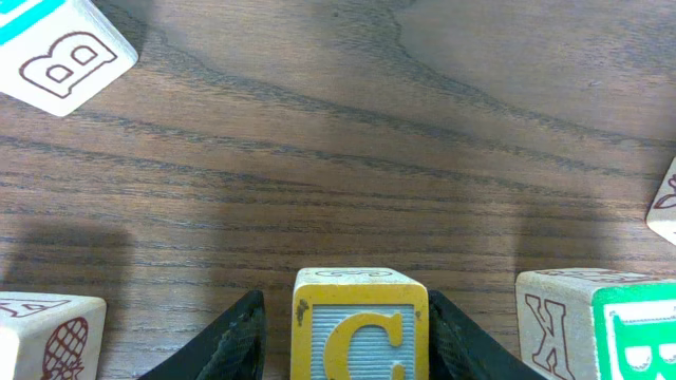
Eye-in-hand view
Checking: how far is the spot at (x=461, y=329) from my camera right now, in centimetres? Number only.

7.0

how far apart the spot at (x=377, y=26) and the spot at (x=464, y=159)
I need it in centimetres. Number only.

5.3

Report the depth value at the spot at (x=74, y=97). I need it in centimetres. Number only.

9.8

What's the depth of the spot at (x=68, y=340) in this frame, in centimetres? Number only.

8.1

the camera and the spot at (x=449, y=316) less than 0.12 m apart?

yes

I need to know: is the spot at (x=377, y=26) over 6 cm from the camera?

yes

